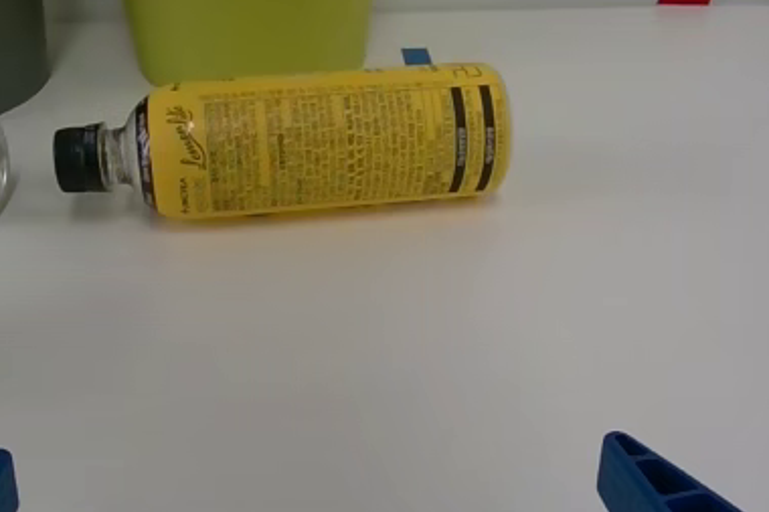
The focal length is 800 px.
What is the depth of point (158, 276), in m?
0.34
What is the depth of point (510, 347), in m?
0.30
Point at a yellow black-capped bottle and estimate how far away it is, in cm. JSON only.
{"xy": [294, 138], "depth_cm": 34.4}
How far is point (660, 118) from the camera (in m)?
0.47
